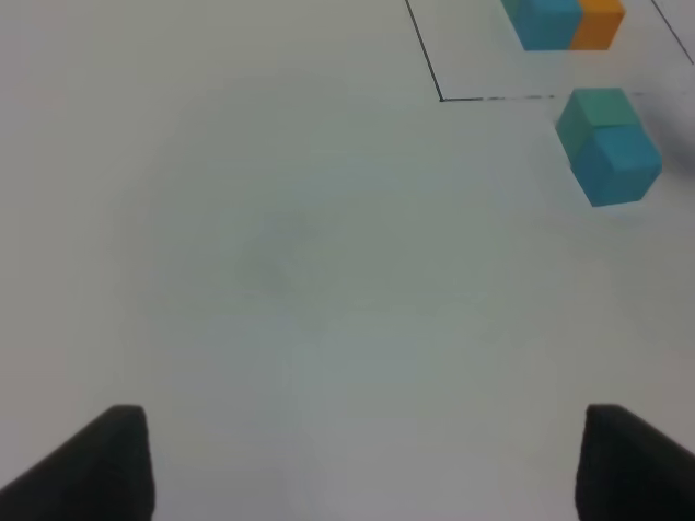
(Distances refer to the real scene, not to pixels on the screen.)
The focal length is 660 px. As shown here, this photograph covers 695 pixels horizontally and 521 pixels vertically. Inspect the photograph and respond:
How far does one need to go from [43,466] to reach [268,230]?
0.34m

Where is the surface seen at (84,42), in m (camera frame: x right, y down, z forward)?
(-0.205, -0.170, 0.526)

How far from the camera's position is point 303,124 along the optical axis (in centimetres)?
49.7

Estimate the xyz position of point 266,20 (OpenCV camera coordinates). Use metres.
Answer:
(-0.068, -0.203, 0.567)

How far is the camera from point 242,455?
0.34 m

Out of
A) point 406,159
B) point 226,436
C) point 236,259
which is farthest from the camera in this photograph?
point 406,159

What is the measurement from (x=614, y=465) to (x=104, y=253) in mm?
360

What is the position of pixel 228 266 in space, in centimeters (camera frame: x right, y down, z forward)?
(-7.4, 0.4, 41.4)

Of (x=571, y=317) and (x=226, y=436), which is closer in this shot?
(x=226, y=436)

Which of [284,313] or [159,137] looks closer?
[284,313]

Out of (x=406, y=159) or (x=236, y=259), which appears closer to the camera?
(x=236, y=259)

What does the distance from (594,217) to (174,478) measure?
0.33m

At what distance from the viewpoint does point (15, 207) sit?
1.393ft

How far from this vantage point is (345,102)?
51.6cm

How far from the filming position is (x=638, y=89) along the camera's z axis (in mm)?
564

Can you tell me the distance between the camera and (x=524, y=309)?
0.42m

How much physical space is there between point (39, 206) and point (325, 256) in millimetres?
184

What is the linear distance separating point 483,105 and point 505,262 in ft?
0.51

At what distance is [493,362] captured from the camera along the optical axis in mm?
393

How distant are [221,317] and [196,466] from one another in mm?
88

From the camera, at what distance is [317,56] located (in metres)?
0.55

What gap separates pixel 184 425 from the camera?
35.2 cm

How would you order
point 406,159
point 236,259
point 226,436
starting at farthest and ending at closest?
point 406,159 → point 236,259 → point 226,436
